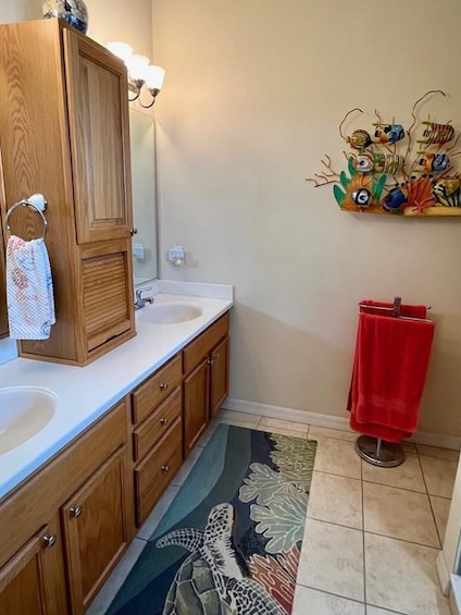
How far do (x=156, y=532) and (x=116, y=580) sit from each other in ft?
0.78

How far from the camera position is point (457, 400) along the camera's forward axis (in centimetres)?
222

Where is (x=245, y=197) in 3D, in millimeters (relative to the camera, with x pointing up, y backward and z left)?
(700, -2322, -100)

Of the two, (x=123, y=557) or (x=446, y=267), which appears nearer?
(x=123, y=557)

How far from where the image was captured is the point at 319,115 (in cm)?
207

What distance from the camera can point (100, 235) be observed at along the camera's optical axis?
154 cm

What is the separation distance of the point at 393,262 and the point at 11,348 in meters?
1.96

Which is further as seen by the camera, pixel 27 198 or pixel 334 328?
pixel 334 328

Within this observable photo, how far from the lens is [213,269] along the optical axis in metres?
2.50

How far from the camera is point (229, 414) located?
267cm

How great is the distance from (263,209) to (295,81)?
2.44ft

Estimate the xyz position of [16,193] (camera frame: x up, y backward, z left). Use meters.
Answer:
(0.43, -1.41, 0.78)

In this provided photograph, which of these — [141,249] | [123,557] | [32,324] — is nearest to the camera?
[32,324]

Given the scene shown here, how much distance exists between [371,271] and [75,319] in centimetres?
162

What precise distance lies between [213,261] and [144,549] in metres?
1.58

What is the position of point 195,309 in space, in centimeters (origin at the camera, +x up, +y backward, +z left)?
(0, -236, 21)

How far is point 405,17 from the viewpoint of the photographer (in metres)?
1.83

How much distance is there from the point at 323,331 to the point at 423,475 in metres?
0.97

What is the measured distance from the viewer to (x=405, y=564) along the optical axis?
1.61m

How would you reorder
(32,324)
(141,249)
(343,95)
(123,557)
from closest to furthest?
(32,324) → (123,557) → (343,95) → (141,249)

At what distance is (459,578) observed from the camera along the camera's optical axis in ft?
4.81

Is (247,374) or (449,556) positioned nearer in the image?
(449,556)

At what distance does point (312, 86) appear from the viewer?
205cm
